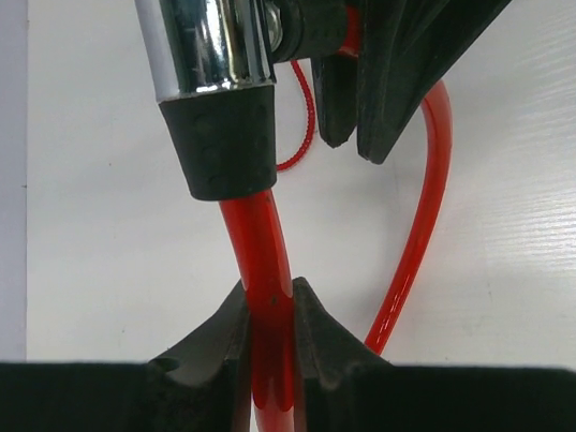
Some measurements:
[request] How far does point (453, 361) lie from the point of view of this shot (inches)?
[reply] Close to 9.8 inches.
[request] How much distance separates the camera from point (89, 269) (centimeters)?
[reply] Close to 43.6 centimeters.
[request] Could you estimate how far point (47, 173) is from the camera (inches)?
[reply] Estimated at 19.5 inches.
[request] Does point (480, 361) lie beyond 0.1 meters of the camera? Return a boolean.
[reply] true
